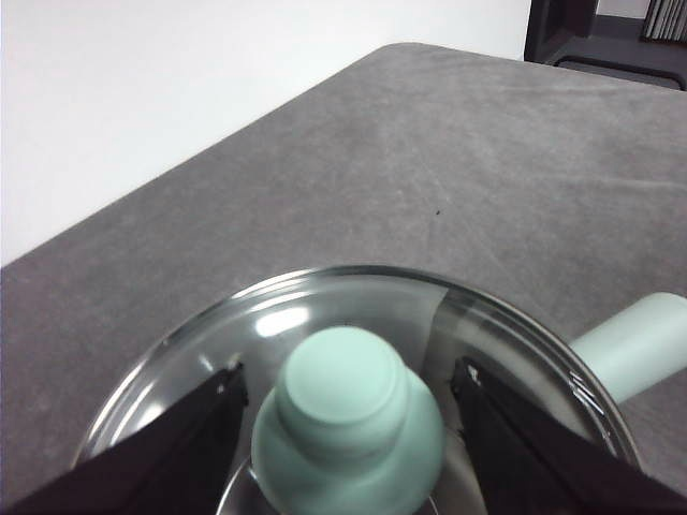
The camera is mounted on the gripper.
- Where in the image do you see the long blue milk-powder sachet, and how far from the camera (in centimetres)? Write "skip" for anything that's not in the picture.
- skip
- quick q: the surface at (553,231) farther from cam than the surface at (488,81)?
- no
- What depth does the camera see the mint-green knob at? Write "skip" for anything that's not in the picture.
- Somewhere near 10.0 centimeters.
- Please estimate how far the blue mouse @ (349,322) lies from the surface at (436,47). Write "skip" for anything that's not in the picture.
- skip
